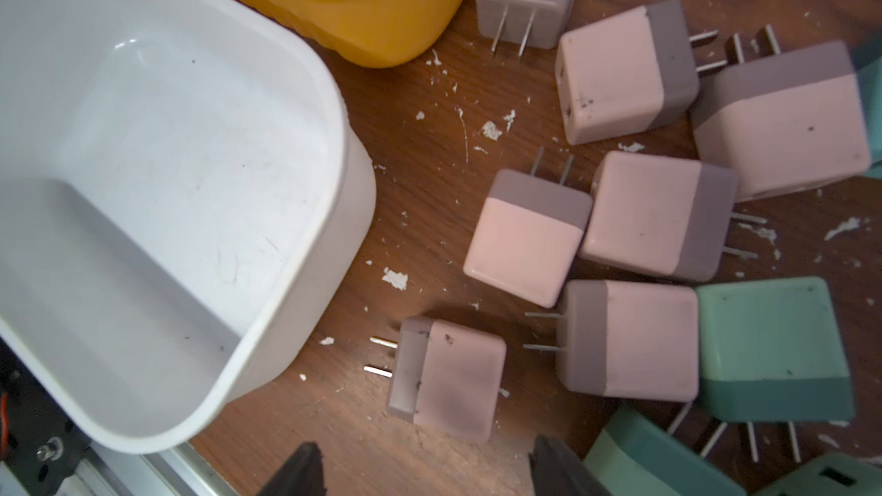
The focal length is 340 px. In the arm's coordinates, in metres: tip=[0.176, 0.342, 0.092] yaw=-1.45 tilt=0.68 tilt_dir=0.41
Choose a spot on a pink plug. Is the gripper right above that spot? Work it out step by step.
Pink plug: pixel (447, 377)
Where the gripper would land: (447, 417)
Gap right in the image ≈ 0.001 m
Gap up in the image ≈ 0.016 m
Image right, in the arm's axes = (cos(yaw), sin(yaw)) = (cos(-1.45), sin(-1.45)) = (0.121, -0.993)
Image up, in the arm's axes = (-sin(yaw), cos(yaw)) = (0.993, 0.121)
Move = gap right · image right + gap up · image up = 0.001 · (0.121, -0.993) + 0.016 · (0.993, 0.121) = (0.016, 0.001) m
Target = tip + move = (0.176, 0.342) + (0.016, 0.001) = (0.192, 0.343) m
Distance to move = √(0.016² + 0.001²) = 0.016 m
Lined up (within 0.02 m)? 0.016 < 0.02, so yes
